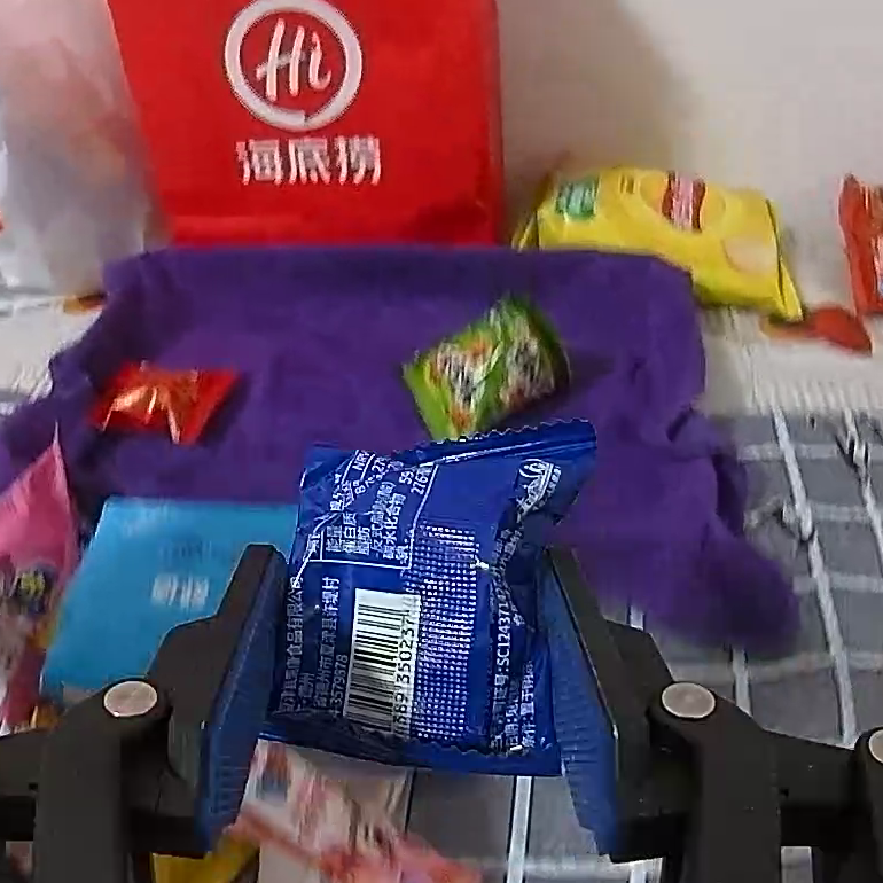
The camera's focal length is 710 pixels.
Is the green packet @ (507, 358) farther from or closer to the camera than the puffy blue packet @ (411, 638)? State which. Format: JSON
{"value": "farther"}
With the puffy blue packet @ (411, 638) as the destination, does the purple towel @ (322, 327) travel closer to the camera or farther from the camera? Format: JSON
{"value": "closer"}
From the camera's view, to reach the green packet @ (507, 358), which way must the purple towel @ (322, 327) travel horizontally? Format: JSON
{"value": "right"}
